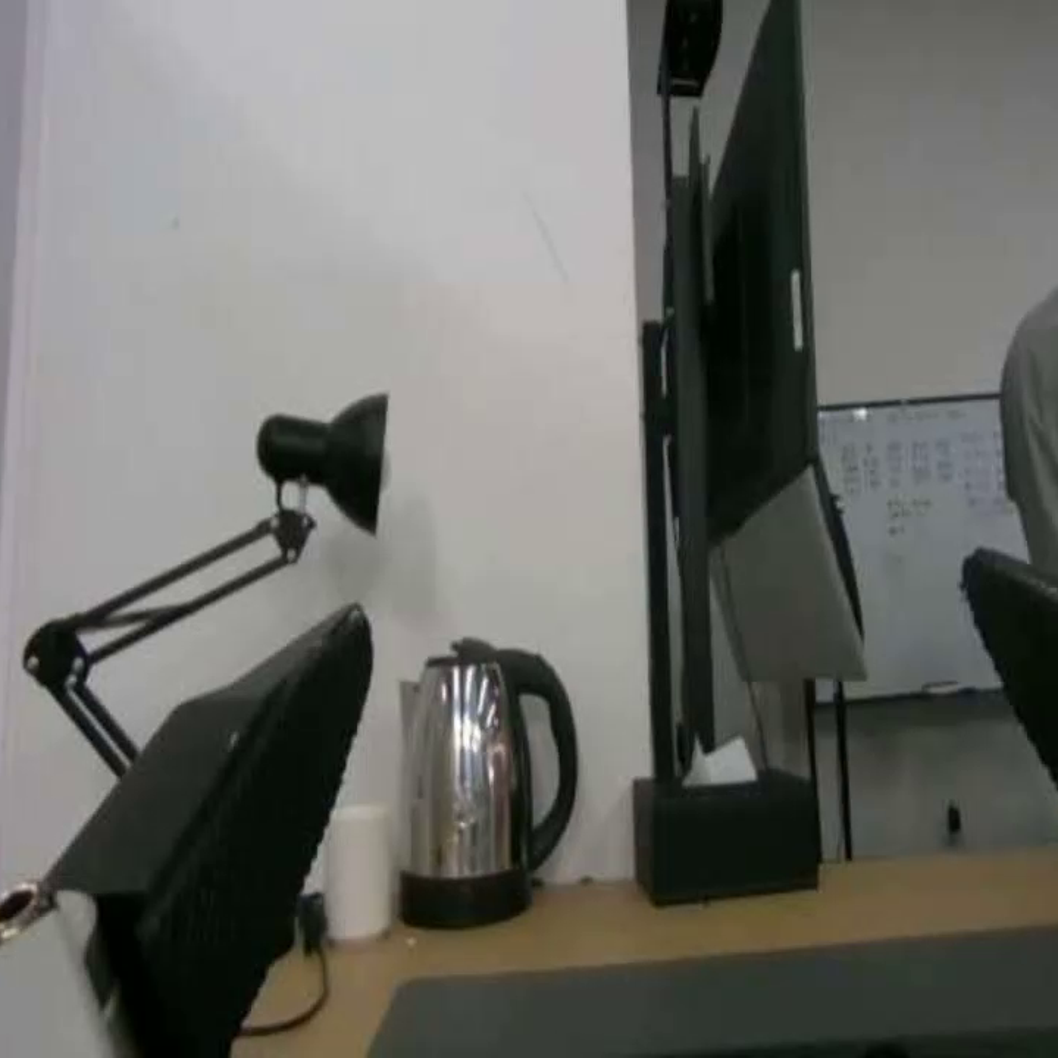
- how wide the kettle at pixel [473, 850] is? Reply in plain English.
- Edge to edge, the kettle at pixel [473, 850] spans 20.1 centimeters.
